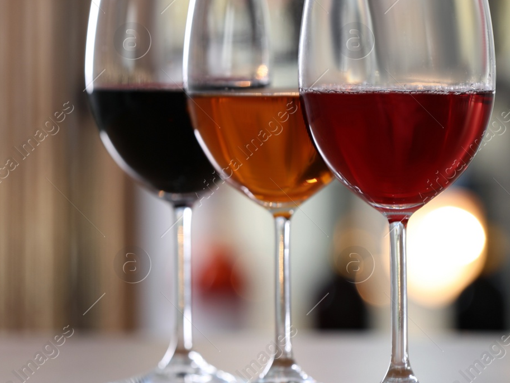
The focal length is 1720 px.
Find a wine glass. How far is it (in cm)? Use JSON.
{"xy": [396, 105], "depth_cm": 71.7}
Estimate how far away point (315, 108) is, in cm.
73.6
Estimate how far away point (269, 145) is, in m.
0.797
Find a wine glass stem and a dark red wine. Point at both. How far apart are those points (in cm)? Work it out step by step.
Wine glass stem: at (282, 290), depth ≈ 78.4 cm
Dark red wine: at (398, 142), depth ≈ 72.6 cm
Difference across the image ≈ 8.2 cm
Depth difference = 78.4 − 72.6 = 5.8 cm
Straight-line distance = √(difference across the image² + depth difference²) = √(8.2² + 5.8²) = 10.0 cm
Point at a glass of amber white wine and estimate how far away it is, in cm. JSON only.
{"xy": [256, 117], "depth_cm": 79.3}
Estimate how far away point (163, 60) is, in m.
0.872
